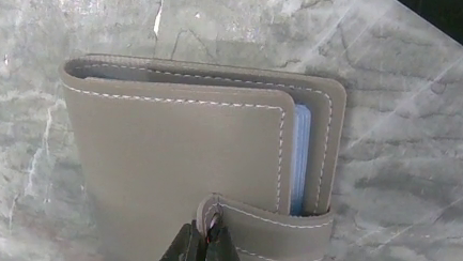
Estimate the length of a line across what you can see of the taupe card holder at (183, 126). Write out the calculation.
Real size ≈ 8.0 cm
Edge pixels: (83, 171), (329, 197)
Apparent size = √((329 - 83)² + (197 - 171)²) = 247 px
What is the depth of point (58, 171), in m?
0.176
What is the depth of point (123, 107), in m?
0.133
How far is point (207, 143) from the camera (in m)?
0.134
